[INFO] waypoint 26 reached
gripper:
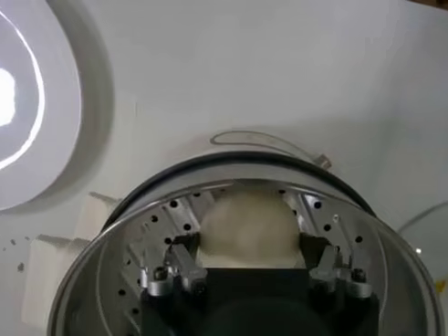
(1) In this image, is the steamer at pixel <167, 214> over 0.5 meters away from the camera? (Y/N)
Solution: N
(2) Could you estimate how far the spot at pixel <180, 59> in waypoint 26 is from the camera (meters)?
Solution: about 0.368 meters
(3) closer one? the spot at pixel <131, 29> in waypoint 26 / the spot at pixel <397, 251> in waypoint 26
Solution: the spot at pixel <397, 251> in waypoint 26
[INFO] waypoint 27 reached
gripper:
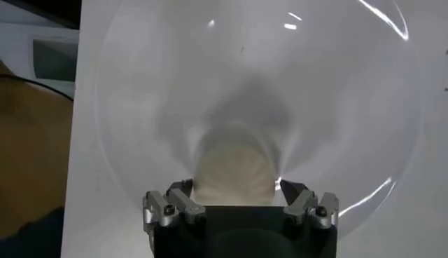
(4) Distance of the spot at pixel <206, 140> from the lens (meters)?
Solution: about 0.247 meters
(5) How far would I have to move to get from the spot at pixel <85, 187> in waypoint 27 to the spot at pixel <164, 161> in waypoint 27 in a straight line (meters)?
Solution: about 0.093 meters
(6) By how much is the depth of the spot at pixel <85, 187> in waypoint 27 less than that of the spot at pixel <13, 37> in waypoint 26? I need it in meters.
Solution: 0.103 meters
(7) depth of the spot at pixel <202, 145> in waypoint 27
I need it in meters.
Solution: about 0.247 meters
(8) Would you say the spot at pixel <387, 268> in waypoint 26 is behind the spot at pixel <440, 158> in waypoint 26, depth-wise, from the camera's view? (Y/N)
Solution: N
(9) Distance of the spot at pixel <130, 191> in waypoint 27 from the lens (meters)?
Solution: about 0.236 meters
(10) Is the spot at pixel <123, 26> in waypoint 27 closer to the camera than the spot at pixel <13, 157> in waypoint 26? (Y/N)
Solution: Y
